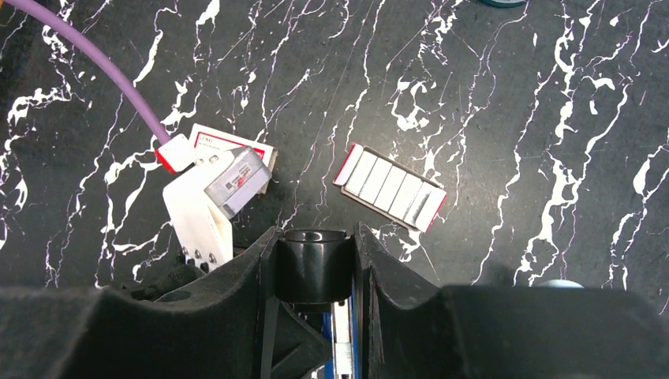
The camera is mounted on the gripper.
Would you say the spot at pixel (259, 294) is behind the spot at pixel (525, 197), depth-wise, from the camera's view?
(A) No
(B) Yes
(A)
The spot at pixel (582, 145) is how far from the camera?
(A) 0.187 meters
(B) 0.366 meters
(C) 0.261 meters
(C)
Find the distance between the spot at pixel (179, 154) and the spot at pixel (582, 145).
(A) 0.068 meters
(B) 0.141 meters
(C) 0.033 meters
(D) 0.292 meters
(D)
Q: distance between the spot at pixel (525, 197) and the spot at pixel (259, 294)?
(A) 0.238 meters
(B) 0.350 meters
(A)
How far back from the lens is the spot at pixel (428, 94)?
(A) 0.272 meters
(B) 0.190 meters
(A)
